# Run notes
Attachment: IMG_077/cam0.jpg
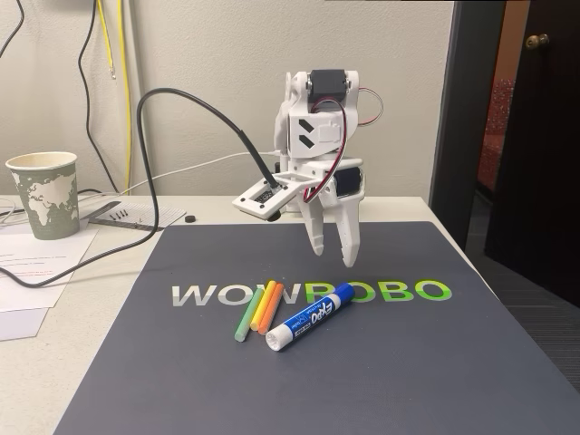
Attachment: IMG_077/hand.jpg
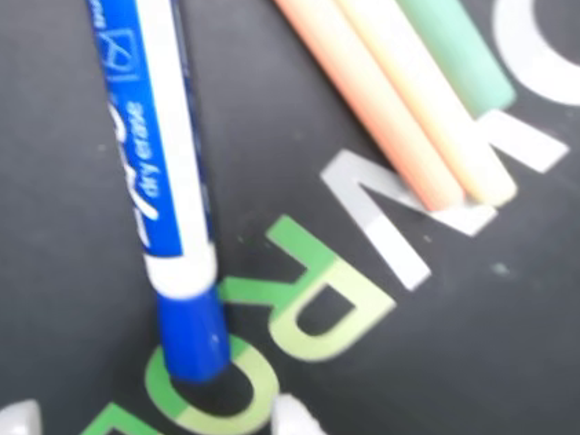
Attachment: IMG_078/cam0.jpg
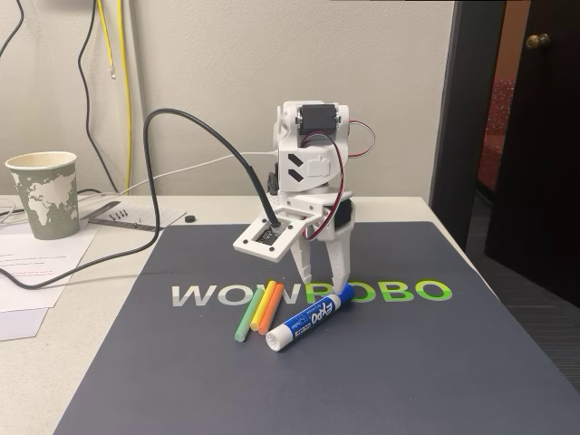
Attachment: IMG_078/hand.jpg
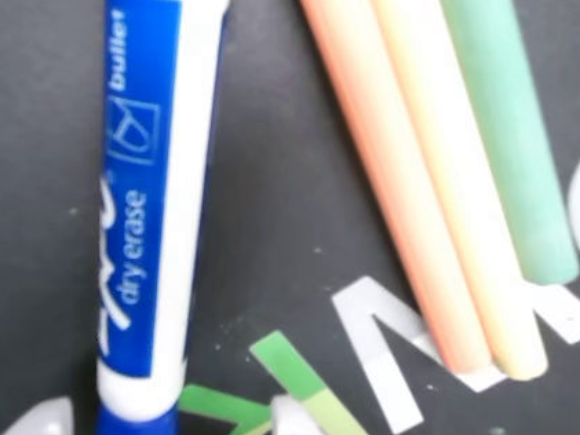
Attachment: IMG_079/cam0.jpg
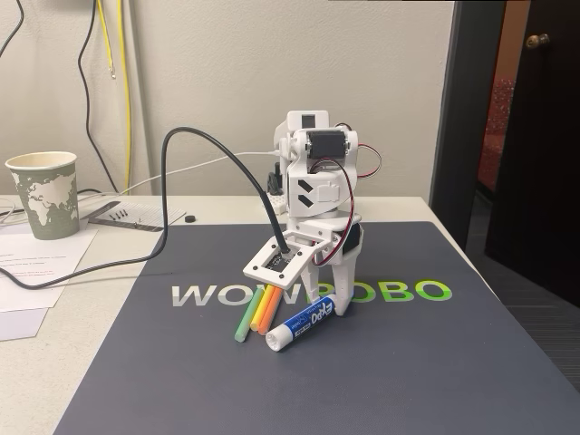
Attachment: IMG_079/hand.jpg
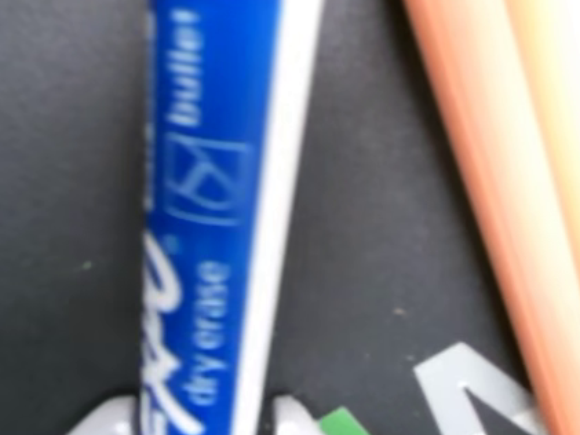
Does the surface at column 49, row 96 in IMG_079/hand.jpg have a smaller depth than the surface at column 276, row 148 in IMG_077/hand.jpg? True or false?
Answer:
true
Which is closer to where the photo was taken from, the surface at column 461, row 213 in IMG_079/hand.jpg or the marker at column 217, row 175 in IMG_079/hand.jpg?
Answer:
marker at column 217, row 175 in IMG_079/hand.jpg
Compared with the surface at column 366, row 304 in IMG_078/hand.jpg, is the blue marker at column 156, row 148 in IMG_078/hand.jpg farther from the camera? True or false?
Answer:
false
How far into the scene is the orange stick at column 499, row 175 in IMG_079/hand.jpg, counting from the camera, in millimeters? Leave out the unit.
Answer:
62
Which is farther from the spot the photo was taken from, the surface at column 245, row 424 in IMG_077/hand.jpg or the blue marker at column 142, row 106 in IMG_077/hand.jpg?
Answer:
surface at column 245, row 424 in IMG_077/hand.jpg
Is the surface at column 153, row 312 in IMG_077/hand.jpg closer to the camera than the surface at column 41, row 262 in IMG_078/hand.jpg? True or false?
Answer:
false
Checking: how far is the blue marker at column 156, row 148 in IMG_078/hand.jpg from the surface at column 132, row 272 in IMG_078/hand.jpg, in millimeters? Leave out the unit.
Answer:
21
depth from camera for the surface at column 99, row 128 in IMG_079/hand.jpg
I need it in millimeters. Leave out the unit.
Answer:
63
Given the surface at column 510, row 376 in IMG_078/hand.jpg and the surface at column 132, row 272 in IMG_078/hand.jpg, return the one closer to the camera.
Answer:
surface at column 132, row 272 in IMG_078/hand.jpg
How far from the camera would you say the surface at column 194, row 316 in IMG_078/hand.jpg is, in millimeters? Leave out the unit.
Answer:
101
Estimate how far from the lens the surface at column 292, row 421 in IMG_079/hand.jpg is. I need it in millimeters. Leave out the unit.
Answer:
79
